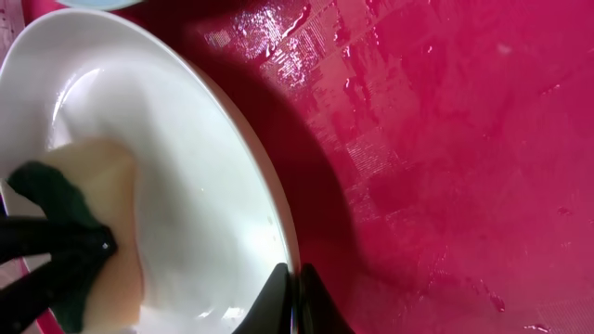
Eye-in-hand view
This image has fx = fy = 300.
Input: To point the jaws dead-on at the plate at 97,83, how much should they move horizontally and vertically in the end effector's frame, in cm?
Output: Left: 8.8 cm, up: 5.0 cm
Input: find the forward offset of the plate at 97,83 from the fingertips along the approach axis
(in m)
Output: 0.063 m
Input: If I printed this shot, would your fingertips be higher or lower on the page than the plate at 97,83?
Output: Lower
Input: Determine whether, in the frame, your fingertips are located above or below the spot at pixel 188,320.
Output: Above
